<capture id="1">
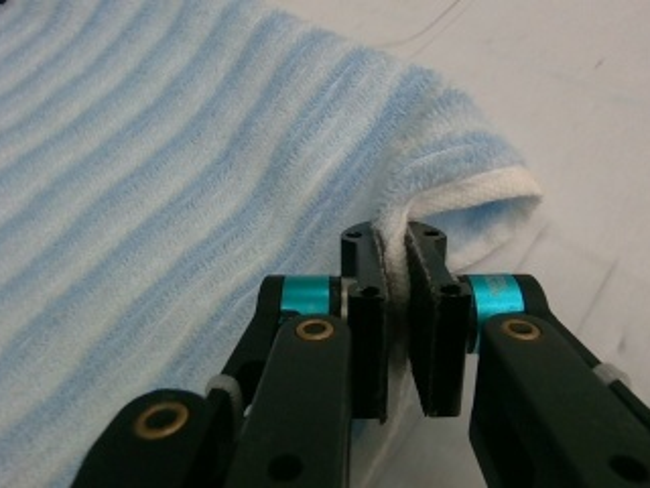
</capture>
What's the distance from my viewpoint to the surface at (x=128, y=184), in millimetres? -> 133
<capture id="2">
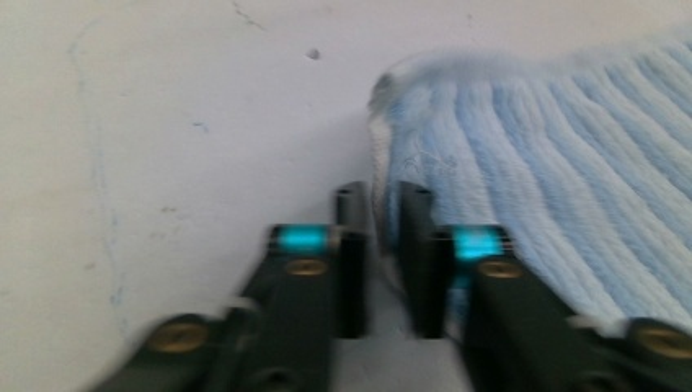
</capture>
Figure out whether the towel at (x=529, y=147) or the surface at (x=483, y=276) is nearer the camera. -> surface at (x=483, y=276)
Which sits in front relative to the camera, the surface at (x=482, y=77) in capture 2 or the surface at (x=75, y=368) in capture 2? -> surface at (x=75, y=368) in capture 2
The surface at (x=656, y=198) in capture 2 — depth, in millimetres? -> 133
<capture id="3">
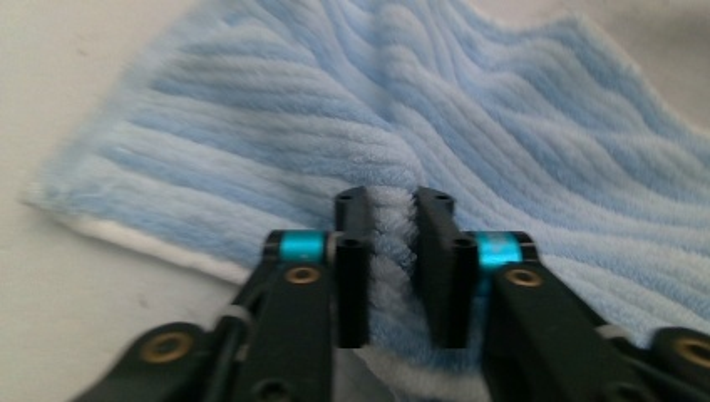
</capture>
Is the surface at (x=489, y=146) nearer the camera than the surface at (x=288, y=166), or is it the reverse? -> surface at (x=288, y=166)
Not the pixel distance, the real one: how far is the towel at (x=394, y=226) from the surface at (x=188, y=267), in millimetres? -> 56
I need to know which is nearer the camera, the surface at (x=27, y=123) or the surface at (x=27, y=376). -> surface at (x=27, y=376)
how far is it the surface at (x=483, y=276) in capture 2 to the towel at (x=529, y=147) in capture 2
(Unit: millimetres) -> 81
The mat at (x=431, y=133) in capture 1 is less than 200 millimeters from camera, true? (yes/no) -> yes
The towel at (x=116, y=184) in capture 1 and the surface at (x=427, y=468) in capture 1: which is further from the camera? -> towel at (x=116, y=184) in capture 1
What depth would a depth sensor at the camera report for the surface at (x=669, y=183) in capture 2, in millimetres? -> 137
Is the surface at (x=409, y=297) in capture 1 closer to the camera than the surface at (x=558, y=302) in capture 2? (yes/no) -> no
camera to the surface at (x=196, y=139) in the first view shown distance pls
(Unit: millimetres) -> 141
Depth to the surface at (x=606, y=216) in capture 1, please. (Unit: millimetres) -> 119
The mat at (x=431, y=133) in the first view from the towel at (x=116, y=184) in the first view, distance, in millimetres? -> 94
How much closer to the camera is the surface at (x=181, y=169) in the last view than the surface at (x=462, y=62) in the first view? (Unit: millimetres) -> 45
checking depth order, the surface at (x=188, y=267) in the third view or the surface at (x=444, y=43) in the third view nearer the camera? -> surface at (x=188, y=267) in the third view
